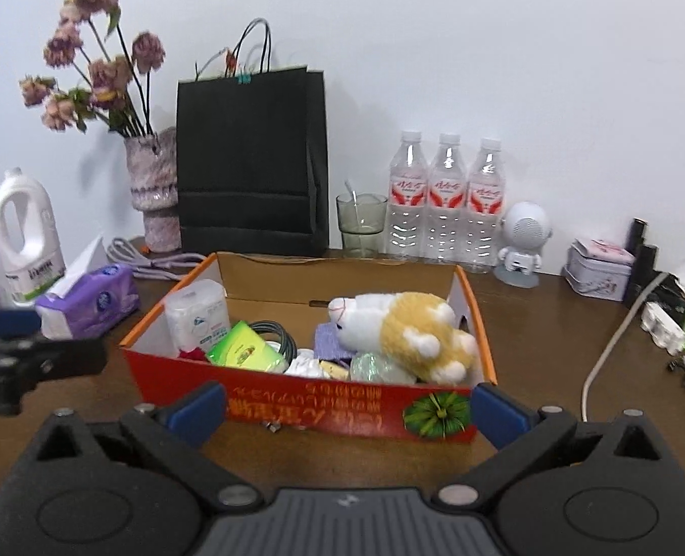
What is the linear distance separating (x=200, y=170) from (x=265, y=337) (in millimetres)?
330

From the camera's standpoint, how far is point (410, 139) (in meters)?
0.563

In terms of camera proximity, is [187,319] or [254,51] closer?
[187,319]

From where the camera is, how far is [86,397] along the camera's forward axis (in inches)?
12.96

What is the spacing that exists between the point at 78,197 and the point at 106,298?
2.137 feet

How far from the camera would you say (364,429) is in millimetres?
297

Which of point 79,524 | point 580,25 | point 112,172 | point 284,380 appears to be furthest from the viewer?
point 112,172

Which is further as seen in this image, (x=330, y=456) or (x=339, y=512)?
(x=330, y=456)

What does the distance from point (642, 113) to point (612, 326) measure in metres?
0.379

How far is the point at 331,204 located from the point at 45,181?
3.064 ft

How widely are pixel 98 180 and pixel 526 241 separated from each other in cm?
98.9

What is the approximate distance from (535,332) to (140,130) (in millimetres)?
758

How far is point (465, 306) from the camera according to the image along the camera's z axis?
399 millimetres

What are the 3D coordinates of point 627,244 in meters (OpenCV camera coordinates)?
(0.526, -0.070, 0.548)

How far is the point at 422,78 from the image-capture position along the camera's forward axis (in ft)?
1.797

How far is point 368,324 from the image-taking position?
12.36 inches

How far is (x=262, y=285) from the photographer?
1.672 ft

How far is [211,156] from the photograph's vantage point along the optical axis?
57.9 cm

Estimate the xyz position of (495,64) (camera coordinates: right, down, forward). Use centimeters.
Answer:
(24.4, -35.1, 50.2)

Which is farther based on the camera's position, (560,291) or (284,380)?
(560,291)

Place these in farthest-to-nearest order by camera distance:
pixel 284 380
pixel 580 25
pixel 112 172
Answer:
pixel 112 172
pixel 580 25
pixel 284 380

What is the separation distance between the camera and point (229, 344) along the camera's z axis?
0.333 metres

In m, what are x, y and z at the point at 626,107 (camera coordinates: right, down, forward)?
(0.479, -0.301, 0.455)
